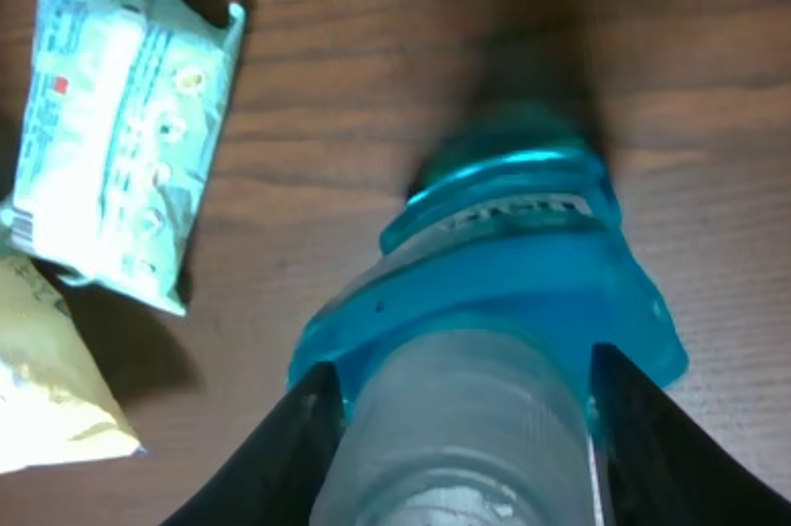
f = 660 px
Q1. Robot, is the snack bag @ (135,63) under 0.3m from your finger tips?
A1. Yes

